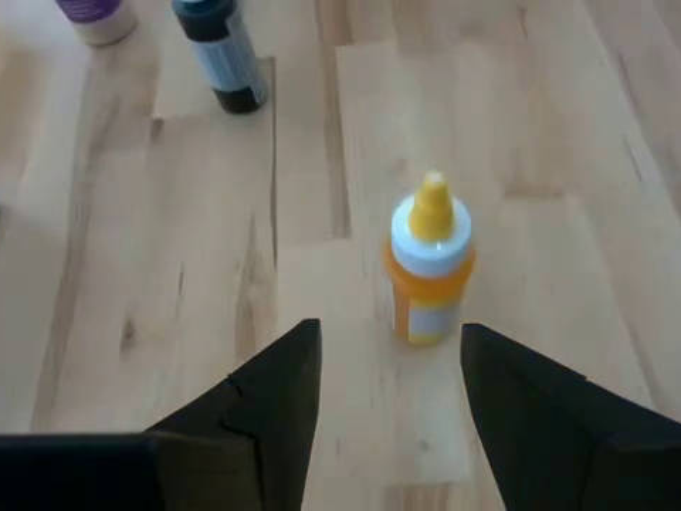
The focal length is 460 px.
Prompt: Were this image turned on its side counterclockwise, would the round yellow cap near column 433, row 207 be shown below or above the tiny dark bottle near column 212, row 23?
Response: Above

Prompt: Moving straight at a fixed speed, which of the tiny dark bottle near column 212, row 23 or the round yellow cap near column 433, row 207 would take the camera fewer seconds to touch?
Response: The round yellow cap

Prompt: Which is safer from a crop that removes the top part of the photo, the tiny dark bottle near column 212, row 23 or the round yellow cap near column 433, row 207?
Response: The round yellow cap

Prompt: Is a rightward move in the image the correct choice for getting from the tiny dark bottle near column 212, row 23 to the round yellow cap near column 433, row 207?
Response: Yes

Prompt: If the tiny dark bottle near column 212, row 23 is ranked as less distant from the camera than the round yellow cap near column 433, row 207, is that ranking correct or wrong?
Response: Wrong

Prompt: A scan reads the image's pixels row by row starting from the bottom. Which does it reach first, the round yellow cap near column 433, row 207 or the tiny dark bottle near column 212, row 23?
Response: The round yellow cap

